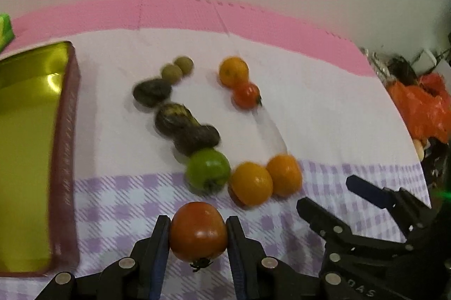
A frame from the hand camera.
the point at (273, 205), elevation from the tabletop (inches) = 0.0
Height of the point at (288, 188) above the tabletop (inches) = 0.8
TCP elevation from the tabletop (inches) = 1.9
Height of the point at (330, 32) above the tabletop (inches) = 0.7
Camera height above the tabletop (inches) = 7.0
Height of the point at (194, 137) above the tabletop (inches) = 1.2
